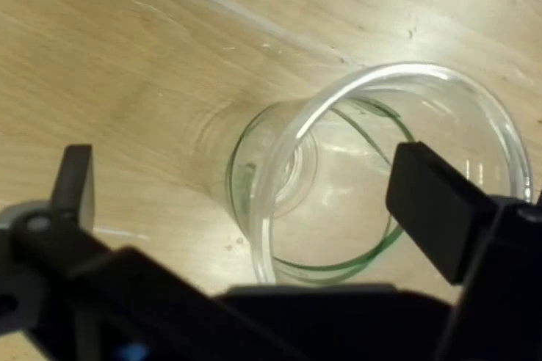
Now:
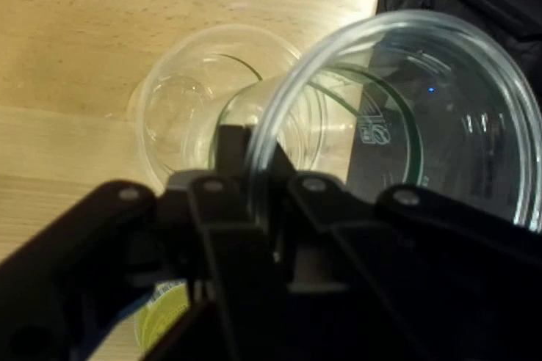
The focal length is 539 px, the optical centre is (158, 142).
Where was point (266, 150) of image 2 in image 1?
moved
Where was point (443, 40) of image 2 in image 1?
moved
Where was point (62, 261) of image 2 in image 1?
on the gripper
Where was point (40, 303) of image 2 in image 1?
on the gripper
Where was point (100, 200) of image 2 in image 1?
on the gripper
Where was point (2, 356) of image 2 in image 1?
on the gripper
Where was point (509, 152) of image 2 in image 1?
moved
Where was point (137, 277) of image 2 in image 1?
on the gripper
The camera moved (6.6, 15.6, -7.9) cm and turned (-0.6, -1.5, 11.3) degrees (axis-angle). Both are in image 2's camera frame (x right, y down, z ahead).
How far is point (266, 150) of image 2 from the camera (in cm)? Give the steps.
In image 1: it moved, so can't triangulate
Depth ≈ 14.8 cm
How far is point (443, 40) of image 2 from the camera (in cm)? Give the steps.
In image 1: it moved, so can't triangulate
Depth ≈ 17.2 cm
